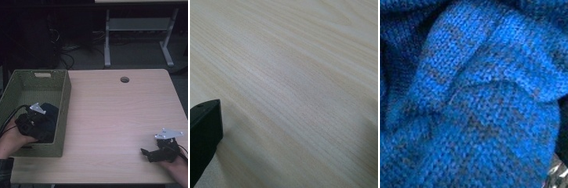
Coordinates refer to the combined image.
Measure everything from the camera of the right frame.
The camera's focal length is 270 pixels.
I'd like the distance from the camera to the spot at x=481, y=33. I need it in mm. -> 81 mm
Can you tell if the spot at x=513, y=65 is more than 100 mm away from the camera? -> No
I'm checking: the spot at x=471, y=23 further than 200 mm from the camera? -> No
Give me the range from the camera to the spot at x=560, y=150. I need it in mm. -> 97 mm
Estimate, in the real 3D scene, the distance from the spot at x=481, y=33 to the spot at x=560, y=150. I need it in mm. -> 47 mm
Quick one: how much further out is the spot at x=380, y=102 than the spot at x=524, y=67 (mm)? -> 31 mm
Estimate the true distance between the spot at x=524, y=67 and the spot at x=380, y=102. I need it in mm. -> 62 mm
